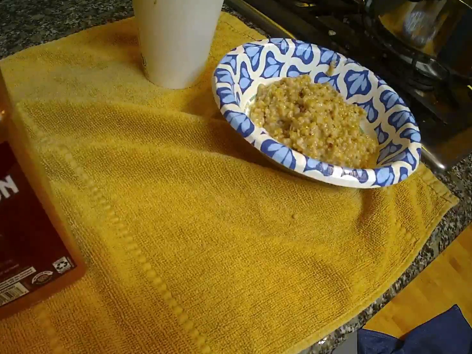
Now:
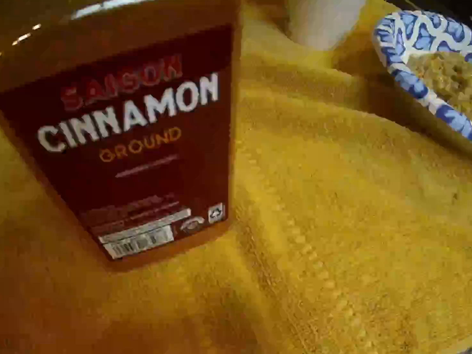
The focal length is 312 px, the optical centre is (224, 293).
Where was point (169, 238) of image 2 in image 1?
[24, 291]
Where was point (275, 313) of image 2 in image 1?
[130, 342]
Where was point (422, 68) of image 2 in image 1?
[268, 98]
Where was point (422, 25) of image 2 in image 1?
[269, 54]
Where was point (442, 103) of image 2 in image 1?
[266, 137]
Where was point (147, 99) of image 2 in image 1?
out of view
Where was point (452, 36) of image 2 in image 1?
[301, 59]
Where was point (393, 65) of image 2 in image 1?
[225, 107]
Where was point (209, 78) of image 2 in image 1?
[4, 180]
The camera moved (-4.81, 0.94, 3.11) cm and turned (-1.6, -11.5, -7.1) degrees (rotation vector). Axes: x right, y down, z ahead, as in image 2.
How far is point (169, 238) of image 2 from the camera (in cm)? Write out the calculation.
Match in image 1: (24, 291)
Lens distortion: too large to triangulate
Depth by eye ~ 15.2 cm
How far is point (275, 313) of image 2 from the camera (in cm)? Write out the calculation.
Match in image 1: (130, 342)
Lens distortion: small
Corrected for the turn = (130, 342) rotated by (1.6, 11.5, 7.1) degrees = (191, 324)
Disparity in x = 191 - 275 = -84 px
Pixels from centre = 191 - 224 = -33 px
Depth = (focal length * move right - pixels from centre * move ahead) / disparity = (312 * (-4.81) - (-33) * 3.11) / (-84) = (-1500.72 - (-102.63)) / (-84) = -1398.09 / (-84) = 16.6 cm
